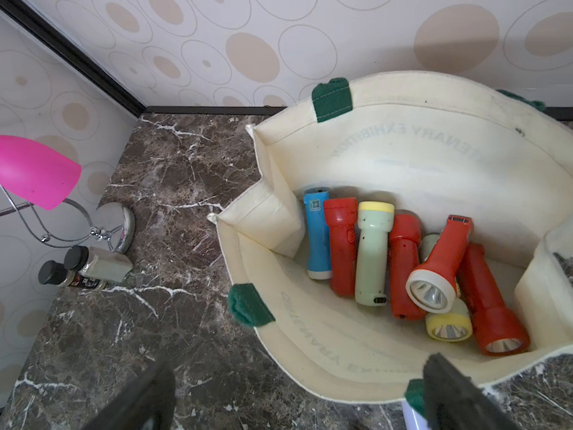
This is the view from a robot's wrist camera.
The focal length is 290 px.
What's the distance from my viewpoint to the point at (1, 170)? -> 40.6 cm
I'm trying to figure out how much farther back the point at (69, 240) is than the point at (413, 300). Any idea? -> 41.5 cm
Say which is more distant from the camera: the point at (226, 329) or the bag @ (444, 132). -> The point at (226, 329)
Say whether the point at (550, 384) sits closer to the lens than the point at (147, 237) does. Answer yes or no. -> Yes
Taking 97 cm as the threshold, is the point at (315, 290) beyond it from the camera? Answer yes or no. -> No
